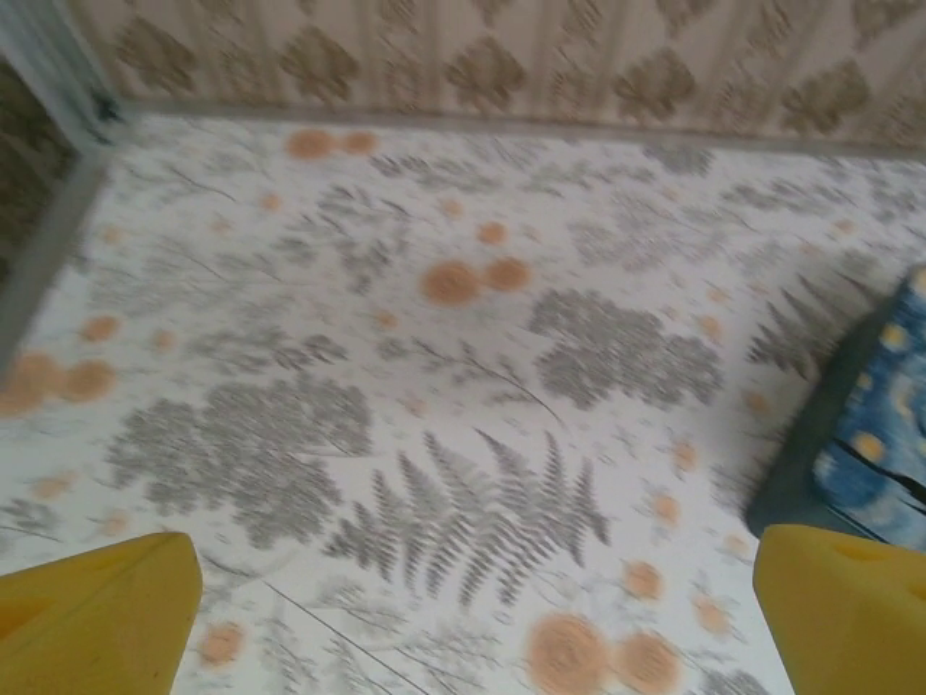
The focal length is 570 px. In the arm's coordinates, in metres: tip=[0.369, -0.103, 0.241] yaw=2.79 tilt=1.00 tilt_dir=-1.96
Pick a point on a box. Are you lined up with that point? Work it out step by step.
Box: pixel (868, 435)
Spot straight below the gripper: (458, 645)
Error right in the picture: about 0.193 m
Error up in the picture: about 0.080 m
Picture right, in the arm's axes = (cos(yaw), sin(yaw)) = (cos(2.79), sin(2.79)) = (-0.939, 0.344)
Picture up, in the arm's axes = (-sin(yaw), cos(yaw)) = (-0.344, -0.939)
Move = error right * picture right + error up * picture up = 0.193 * (-0.939, 0.344) + 0.080 * (-0.344, -0.939) = (-0.209, -0.009) m
Goal = tip + move = (0.369, -0.103) + (-0.209, -0.009) = (0.160, -0.112) m
Distance to move = sqrt((-0.209)^2 + (-0.009)^2) = 0.209 m
Lined up (within 0.02 m)? 0.209 >= 0.02, so no
